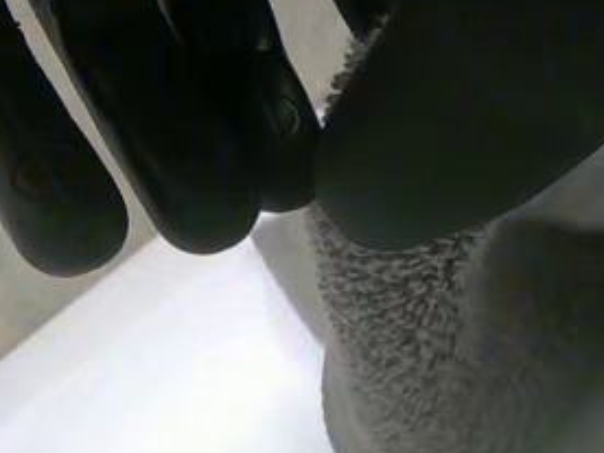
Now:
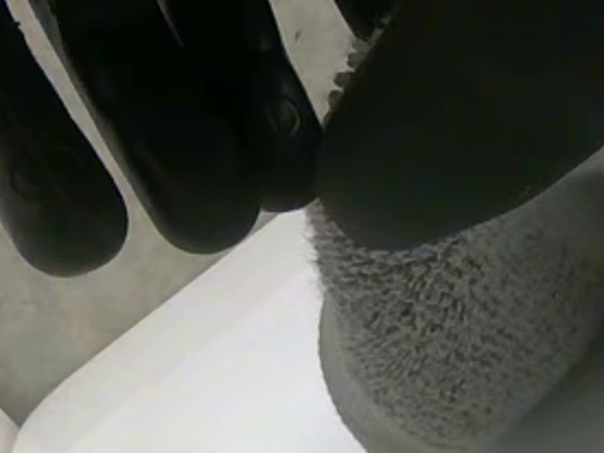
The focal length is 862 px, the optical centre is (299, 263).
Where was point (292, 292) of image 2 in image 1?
[208, 277]
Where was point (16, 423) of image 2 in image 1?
out of view
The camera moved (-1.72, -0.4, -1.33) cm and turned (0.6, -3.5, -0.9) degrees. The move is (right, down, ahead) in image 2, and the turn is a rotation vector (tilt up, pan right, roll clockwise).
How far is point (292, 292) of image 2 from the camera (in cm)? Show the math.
Same point in image 1: (208, 277)
Lens distortion: small
With the camera's turn undone = (208, 277) rotated by (-0.6, 3.5, 0.9) degrees = (261, 285)
Parallax in x = 261 − 292 = -31 px
Pixels from centre = 261 − 299 = -38 px
Depth = (focal length × move right − pixels from centre × move ahead) ÷ parallax = (862 × (-1.72) − (-38) × (-1.33)) ÷ (-31) = (-1482.64 − 50.54) ÷ (-31) = -1533.18 ÷ (-31) = 49.5 cm
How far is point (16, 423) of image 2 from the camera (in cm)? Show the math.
Same point in image 1: out of view, so can't triangulate
Depth by eye ≈ 68.4 cm
